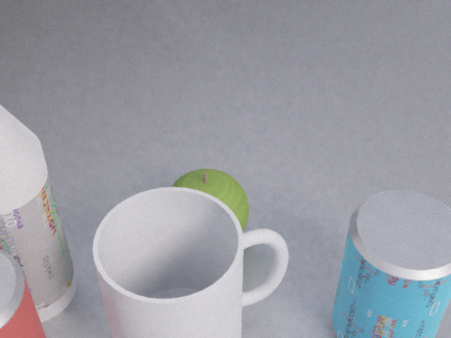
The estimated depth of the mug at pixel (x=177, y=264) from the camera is 48.5 centimetres.
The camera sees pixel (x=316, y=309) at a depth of 49.5 centimetres.
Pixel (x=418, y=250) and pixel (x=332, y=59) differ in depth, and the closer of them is pixel (x=418, y=250).
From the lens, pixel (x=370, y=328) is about 43.1 centimetres away.
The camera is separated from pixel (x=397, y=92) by 69.0 centimetres.
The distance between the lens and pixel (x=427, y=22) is 79.1 centimetres.
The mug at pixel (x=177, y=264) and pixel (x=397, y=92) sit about 33.5 centimetres from each other.
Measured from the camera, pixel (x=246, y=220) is 51.7 centimetres away.
